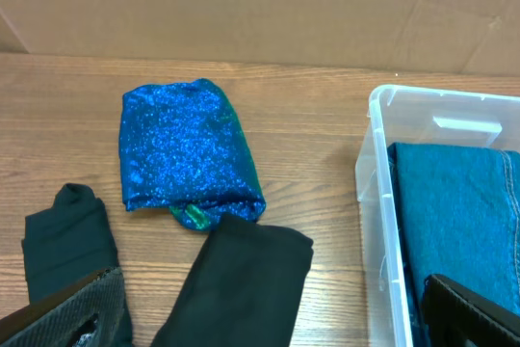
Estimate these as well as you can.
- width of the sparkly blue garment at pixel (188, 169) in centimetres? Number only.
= 16.4
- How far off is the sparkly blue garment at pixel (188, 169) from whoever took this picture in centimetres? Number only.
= 39.1
